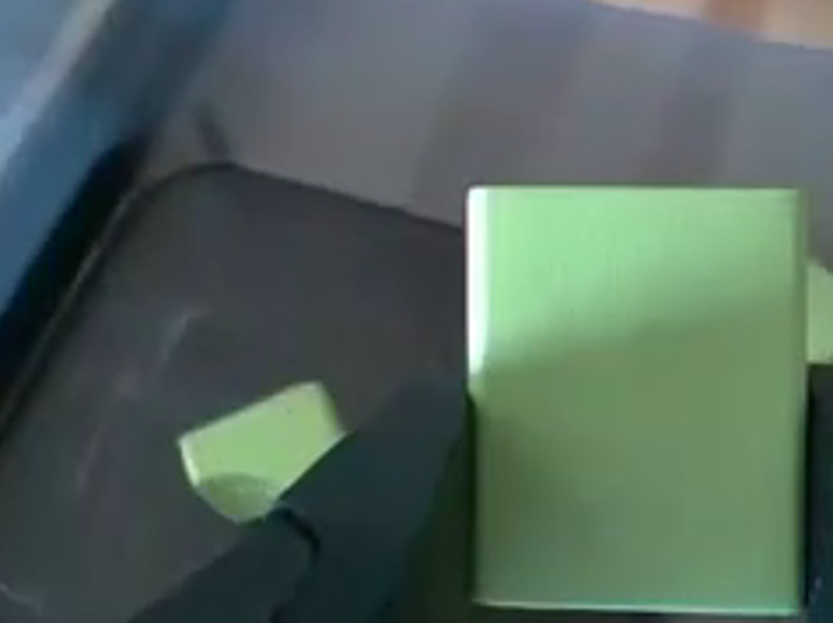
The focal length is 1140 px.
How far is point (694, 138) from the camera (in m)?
0.237
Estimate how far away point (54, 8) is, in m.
0.242
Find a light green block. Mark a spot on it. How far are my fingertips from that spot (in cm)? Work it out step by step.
Where the fingertips would meet: pixel (631, 429), depth ≈ 11.0 cm
Light green block: pixel (250, 453), depth ≈ 21.6 cm
Ahead = object depth - fingertip depth = 21.6 - 11.0 = 10.6 cm
Right of the fingertips ≈ -6.3 cm
Down from the fingertips ≈ 2.3 cm
Straight-line distance = √(ahead² + right² + down²) = √(10.6² + (-6.3)² + 2.3²) = 12.5 cm
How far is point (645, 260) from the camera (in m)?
0.100
